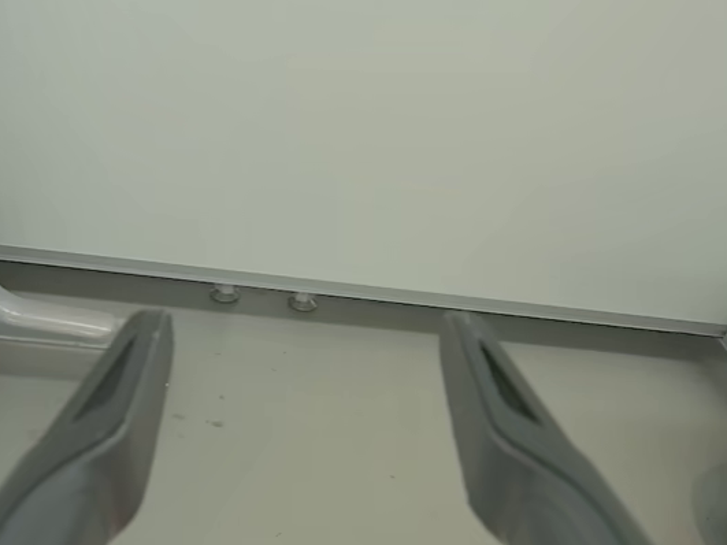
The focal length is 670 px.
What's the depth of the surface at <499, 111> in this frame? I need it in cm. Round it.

70

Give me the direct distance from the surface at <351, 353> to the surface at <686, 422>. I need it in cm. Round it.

42

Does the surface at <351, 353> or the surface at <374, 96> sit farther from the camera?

surface at <351, 353>

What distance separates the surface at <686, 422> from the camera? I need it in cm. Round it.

85

